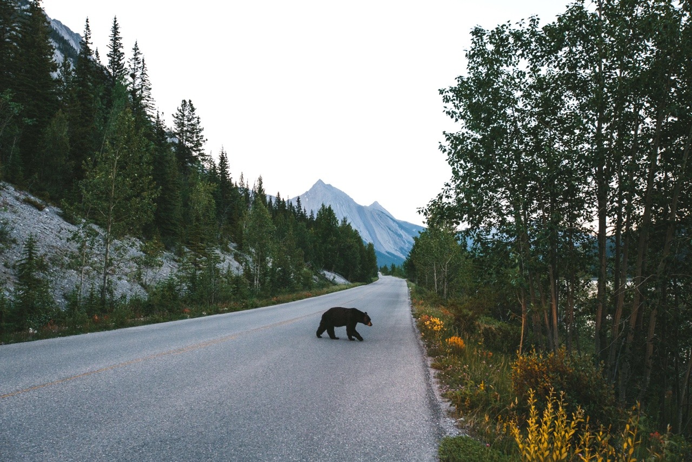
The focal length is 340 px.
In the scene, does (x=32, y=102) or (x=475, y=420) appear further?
(x=32, y=102)

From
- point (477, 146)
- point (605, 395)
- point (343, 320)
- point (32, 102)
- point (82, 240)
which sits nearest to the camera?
point (605, 395)

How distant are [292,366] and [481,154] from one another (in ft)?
24.2

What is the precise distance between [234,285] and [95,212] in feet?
37.7

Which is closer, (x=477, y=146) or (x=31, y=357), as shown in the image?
(x=31, y=357)

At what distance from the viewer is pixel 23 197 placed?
78.4 ft

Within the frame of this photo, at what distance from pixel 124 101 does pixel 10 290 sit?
32981 millimetres

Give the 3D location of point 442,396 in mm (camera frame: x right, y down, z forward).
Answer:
(1645, 2820, 5848)

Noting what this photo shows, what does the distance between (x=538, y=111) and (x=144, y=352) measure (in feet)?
37.6

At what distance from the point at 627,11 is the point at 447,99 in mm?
4293

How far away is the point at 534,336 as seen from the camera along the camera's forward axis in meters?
11.8

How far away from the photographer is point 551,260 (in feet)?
27.3

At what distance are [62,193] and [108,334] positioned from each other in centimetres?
2545

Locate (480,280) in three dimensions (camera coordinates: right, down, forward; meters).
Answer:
(3.75, 1.37, 9.55)

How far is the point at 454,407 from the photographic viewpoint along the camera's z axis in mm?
5453

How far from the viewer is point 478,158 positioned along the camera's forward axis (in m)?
9.47

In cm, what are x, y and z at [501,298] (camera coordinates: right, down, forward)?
(1145, 498, 2528)

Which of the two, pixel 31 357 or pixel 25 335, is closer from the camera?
pixel 31 357

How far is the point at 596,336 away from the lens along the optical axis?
809cm

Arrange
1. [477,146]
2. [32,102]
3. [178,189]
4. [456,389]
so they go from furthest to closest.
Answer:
[178,189]
[32,102]
[477,146]
[456,389]

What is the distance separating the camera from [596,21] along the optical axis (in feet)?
26.5

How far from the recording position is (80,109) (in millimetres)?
36625

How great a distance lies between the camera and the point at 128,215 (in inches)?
645
